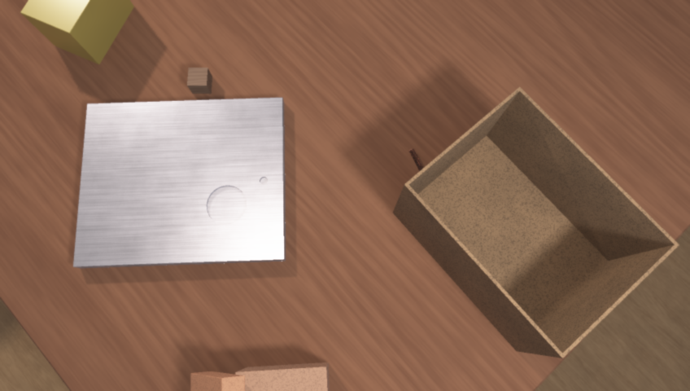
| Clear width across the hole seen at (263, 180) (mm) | 8 |
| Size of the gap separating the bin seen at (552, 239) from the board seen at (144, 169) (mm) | 110 |
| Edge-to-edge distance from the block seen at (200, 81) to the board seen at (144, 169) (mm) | 13 |
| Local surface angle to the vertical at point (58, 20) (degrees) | 90 |
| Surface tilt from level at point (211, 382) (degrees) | 58 |
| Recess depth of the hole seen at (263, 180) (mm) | 4 |
